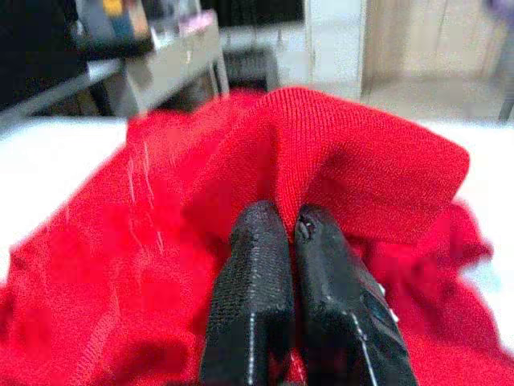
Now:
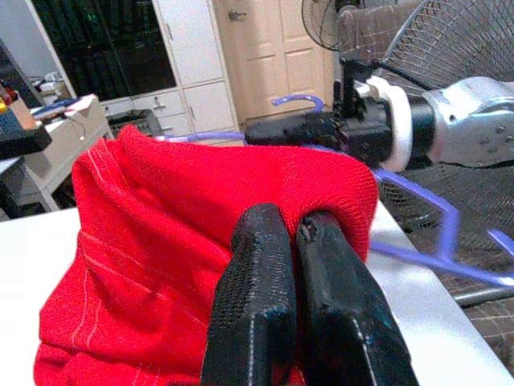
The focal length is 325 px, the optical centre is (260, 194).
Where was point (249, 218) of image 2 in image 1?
on the gripper
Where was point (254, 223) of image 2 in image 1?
on the gripper
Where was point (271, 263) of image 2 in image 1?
on the gripper
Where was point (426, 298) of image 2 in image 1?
out of view
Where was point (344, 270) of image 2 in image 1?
on the gripper
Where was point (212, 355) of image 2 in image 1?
on the gripper
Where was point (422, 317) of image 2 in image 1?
out of view
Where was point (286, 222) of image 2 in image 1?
on the gripper
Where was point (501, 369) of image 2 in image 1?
out of view
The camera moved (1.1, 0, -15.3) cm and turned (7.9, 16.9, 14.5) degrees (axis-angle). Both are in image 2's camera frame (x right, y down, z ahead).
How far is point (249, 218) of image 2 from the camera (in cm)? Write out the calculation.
Same point in image 1: it moves with the camera, so can't triangulate
Depth ≈ 8.2 cm
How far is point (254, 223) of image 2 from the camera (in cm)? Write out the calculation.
Same point in image 1: it moves with the camera, so can't triangulate
Depth ≈ 7.8 cm
